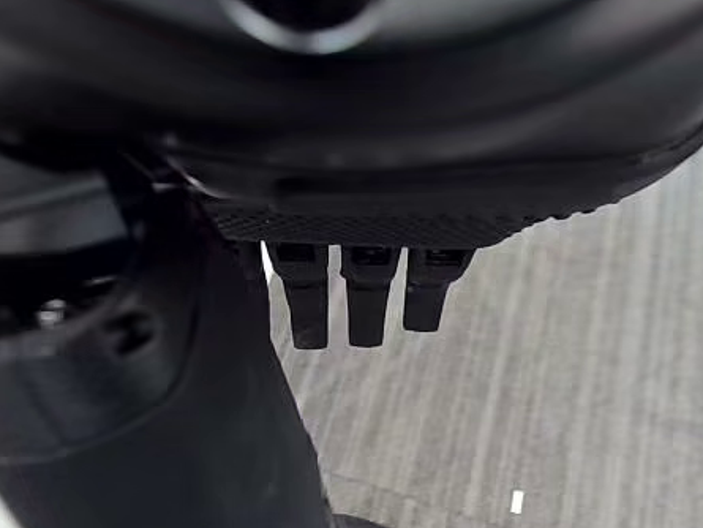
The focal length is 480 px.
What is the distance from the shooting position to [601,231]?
2.396 ft

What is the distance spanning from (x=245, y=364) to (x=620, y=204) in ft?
2.689

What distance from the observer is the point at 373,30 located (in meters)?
0.050

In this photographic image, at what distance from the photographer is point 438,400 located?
0.642 m

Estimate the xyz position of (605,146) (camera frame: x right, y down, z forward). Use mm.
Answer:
(33, -15, 61)

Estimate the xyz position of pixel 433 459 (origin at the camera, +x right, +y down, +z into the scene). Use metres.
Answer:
(0.107, 0.259, 0.607)

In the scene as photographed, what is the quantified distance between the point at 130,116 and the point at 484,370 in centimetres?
65.6

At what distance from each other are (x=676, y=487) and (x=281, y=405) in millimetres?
687

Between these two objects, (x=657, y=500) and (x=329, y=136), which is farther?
(x=657, y=500)

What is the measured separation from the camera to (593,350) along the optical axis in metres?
0.648

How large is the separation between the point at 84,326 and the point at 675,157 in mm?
77

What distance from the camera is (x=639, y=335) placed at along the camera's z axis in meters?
0.650

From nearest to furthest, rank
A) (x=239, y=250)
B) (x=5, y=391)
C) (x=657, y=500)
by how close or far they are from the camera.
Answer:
(x=5, y=391) < (x=239, y=250) < (x=657, y=500)

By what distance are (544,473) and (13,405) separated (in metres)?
0.656

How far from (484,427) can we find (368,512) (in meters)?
0.187

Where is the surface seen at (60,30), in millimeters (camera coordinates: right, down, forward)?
(-28, -22, 48)

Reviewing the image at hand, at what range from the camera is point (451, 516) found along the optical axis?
573 millimetres

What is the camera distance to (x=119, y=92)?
0.053 meters

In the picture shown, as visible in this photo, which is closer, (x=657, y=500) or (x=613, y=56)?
(x=613, y=56)

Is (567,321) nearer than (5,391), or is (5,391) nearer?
(5,391)

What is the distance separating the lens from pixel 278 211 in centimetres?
6.8

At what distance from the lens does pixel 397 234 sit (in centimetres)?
7.9

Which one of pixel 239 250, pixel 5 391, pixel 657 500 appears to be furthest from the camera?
pixel 657 500
